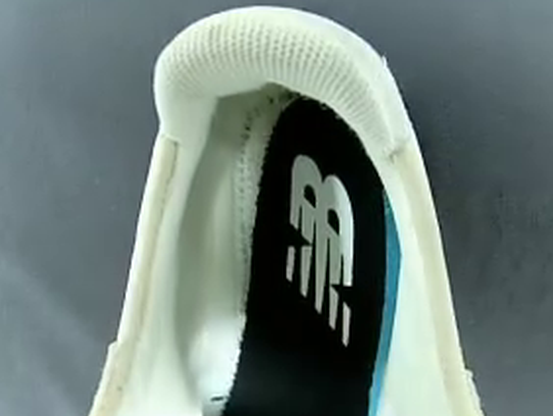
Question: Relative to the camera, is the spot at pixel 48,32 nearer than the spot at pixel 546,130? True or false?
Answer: False.

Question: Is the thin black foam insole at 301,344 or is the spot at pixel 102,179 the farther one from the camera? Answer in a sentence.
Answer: My answer is the spot at pixel 102,179.

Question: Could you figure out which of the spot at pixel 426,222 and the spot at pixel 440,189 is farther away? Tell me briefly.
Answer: The spot at pixel 440,189, by depth.

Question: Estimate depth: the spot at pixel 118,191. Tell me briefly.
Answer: 19.2 centimetres.

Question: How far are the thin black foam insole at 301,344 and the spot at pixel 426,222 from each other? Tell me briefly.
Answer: Just about 7.0 centimetres.

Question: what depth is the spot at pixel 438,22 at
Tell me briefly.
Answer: About 17.5 centimetres.

